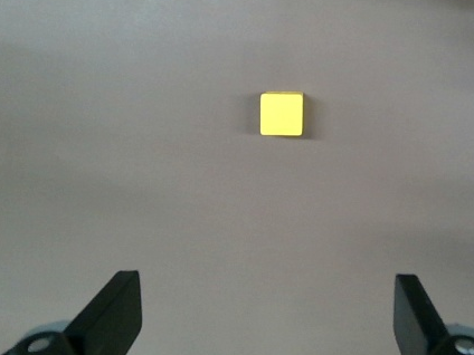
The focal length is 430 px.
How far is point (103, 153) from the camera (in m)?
0.581
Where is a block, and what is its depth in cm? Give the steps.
Location: (281, 108)
Edge pixels: (282, 92), (282, 135)
Apparent size = 135 - 92 = 43 px
Physical size ≈ 5.1 cm
Depth = focal length · physical size / apparent size = 430 · 5.1 / 43 = 51.0 cm
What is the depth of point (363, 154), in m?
0.559
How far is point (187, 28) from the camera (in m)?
0.552
